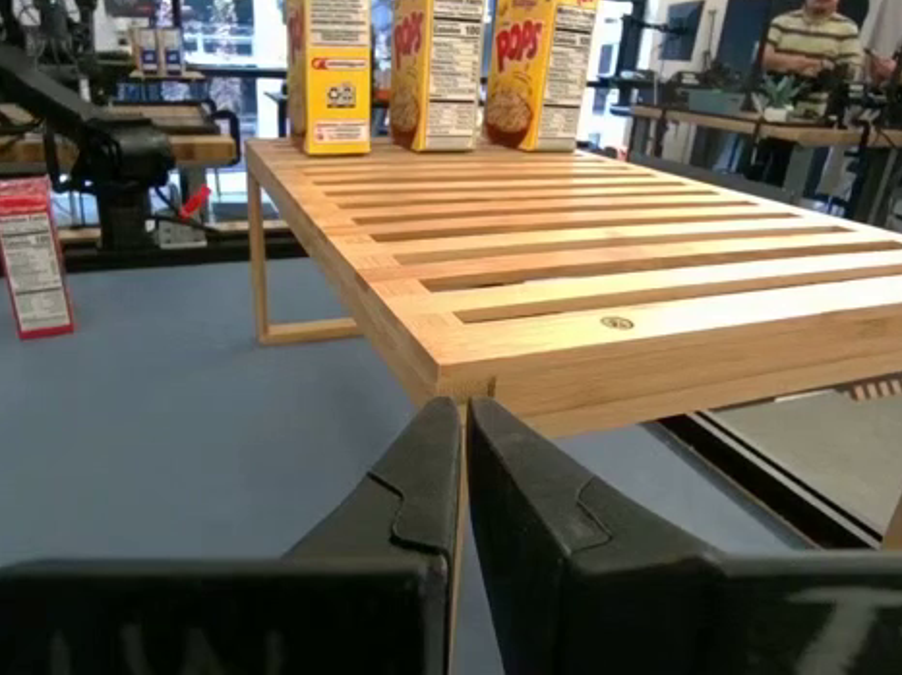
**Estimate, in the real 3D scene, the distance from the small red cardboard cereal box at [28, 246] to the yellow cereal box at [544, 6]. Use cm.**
44.1

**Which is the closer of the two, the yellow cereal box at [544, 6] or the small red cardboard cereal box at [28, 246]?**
yellow cereal box

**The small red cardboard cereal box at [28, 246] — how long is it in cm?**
13.2

